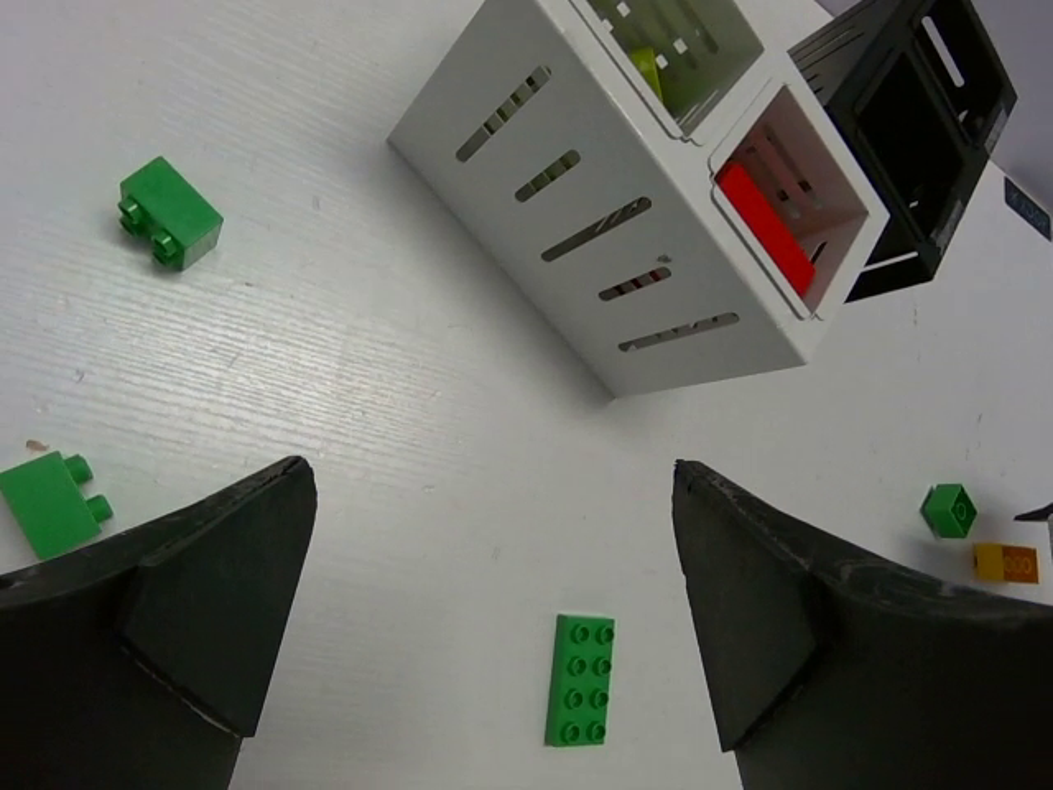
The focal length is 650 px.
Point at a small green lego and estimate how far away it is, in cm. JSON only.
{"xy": [579, 692], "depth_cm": 32.8}
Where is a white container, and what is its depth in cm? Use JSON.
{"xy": [538, 132], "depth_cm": 26.1}
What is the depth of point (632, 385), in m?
0.36
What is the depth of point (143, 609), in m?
0.08
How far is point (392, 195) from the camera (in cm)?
32.3
